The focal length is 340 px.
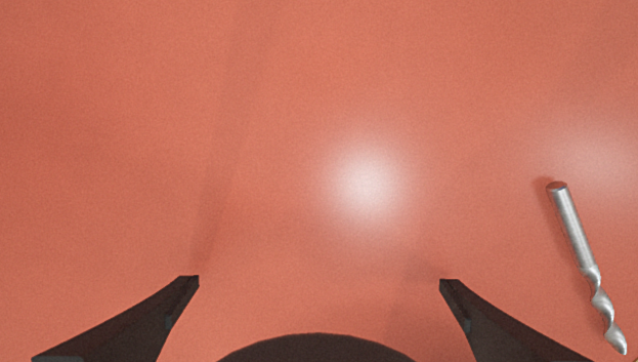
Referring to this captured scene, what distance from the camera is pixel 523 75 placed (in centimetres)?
11.4

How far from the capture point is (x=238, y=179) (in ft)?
0.420

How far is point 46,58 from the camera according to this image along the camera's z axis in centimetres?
11.7

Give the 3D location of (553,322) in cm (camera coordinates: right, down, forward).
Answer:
(9.7, 5.8, 14.3)

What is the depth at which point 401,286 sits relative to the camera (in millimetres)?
140

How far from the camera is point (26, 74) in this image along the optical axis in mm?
119

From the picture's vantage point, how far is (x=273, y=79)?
117 mm

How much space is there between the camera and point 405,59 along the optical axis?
0.114 m

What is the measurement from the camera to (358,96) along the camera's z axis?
0.118 meters

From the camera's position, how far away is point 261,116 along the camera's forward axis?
0.121 metres

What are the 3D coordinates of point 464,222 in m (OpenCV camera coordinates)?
(0.056, 0.015, 0.131)
